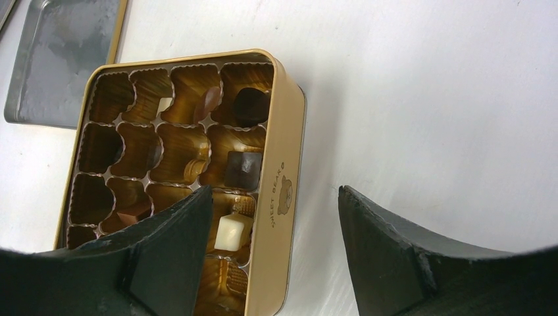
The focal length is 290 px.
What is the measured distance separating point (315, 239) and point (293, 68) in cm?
13.8

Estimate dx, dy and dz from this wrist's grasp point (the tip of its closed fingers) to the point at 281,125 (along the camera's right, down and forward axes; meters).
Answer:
(0.004, -0.039, 0.037)

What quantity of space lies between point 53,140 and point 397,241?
0.413m

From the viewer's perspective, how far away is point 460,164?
182 mm

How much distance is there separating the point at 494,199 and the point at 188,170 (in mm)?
211

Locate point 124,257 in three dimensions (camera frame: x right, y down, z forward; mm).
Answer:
(-34, 22, 62)

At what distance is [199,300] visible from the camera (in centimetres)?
20.2

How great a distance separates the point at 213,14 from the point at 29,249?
1.128 feet

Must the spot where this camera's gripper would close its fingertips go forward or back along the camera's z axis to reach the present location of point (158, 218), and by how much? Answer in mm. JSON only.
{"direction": "back", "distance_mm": 51}

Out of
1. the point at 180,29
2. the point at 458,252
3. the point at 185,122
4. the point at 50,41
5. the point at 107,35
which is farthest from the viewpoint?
the point at 50,41

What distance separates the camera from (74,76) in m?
0.345

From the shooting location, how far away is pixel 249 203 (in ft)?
0.727

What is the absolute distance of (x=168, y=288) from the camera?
0.283 ft

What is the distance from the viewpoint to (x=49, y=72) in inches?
14.46

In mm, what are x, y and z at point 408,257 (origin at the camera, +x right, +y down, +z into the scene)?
(32, 24, 69)

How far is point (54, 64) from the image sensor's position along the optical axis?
0.366 m

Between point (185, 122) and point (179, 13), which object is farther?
point (179, 13)

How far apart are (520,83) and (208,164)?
0.208 metres

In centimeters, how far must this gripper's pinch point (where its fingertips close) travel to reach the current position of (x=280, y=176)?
4.0

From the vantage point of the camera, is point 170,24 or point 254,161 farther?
point 170,24

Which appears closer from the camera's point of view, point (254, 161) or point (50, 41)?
point (254, 161)

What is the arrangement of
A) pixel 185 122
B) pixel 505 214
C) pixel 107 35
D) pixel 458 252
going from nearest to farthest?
pixel 458 252, pixel 505 214, pixel 185 122, pixel 107 35

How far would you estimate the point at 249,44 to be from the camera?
260mm

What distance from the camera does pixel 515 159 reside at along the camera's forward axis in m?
0.171

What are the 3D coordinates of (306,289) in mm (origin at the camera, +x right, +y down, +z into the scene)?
(21, 95, 206)

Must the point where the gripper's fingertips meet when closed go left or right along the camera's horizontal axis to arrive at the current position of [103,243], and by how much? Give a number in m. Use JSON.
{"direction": "left", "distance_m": 0.045}

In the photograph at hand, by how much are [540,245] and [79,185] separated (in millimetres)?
329
